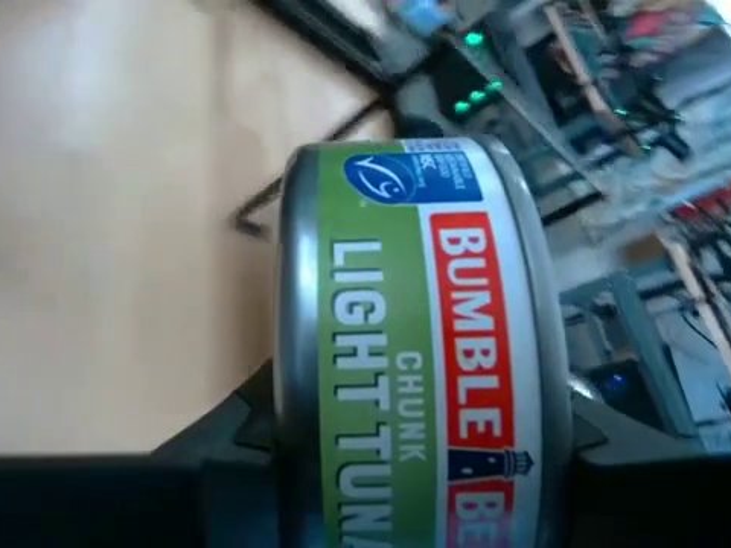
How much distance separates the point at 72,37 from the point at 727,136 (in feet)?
11.090

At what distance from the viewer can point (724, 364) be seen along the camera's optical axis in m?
2.892

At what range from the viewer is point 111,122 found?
285 millimetres

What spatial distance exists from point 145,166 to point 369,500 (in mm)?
282

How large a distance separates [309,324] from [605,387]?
2.924 metres

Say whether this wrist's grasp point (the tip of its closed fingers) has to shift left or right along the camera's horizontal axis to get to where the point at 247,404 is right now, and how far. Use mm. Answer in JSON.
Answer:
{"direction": "left", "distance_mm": 21}

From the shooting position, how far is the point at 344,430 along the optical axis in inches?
2.33

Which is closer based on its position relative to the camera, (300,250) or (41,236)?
(300,250)

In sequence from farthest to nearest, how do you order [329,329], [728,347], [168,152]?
[728,347] > [168,152] > [329,329]

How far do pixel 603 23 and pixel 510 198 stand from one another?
3.270 meters

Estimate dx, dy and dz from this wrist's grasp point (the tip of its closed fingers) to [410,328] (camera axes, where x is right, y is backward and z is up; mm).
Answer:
(2, 47, 12)

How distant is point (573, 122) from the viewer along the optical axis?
2.741 meters

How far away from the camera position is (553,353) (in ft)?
0.208

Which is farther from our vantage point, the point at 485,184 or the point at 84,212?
the point at 84,212

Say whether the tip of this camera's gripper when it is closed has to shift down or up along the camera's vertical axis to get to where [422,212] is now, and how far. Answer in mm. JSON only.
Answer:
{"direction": "up", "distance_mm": 27}

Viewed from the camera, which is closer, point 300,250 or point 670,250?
point 300,250

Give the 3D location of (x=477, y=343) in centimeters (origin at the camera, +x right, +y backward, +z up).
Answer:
(1.4, -6.3, -0.9)

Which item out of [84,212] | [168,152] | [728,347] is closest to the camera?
[84,212]

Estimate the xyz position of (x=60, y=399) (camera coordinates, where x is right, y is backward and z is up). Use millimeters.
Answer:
(-135, -210, -56)

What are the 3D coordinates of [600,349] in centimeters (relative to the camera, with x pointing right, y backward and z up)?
(137.2, -297.8, -44.2)

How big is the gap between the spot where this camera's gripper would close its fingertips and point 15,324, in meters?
0.186

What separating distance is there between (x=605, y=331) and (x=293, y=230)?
3.223 meters

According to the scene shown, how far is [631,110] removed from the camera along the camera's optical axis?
2.782m

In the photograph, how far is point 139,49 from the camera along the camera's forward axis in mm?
325

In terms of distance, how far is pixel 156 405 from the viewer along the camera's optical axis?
24.1 cm

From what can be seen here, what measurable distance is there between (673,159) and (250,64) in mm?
3205

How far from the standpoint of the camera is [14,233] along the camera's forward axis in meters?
0.221
